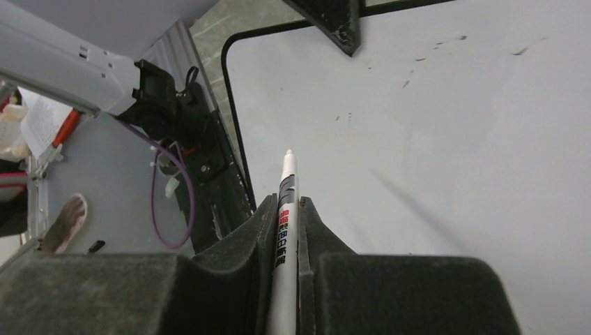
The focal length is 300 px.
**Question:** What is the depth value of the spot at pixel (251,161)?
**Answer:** 293 mm from the camera.

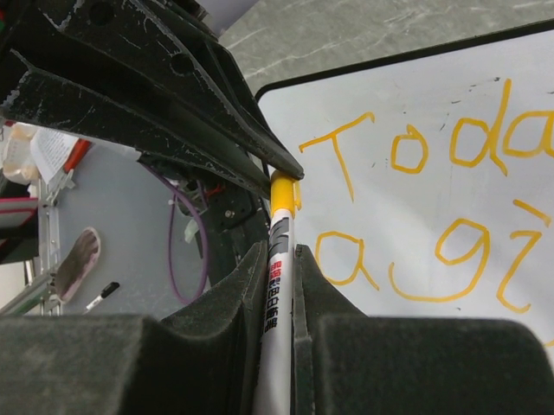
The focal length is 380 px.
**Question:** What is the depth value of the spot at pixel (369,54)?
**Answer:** 483 mm from the camera.

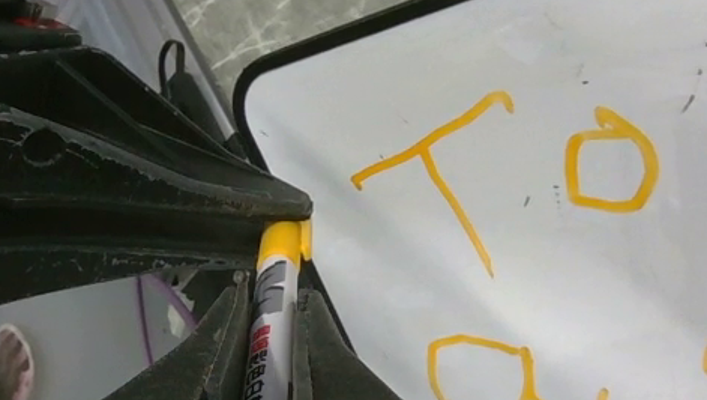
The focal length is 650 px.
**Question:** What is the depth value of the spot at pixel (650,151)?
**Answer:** 198 mm from the camera.

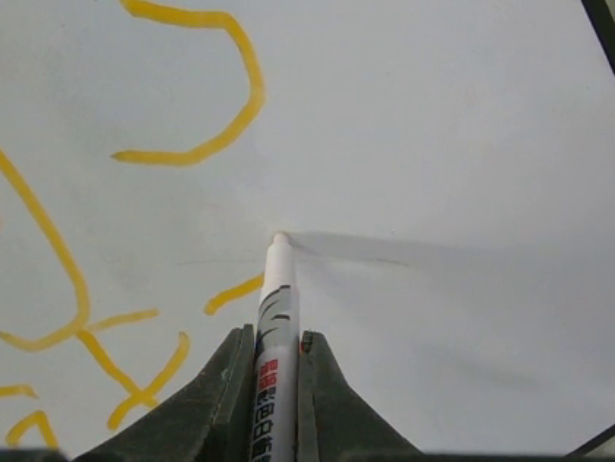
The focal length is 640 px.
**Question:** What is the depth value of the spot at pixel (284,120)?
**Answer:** 188 mm from the camera.

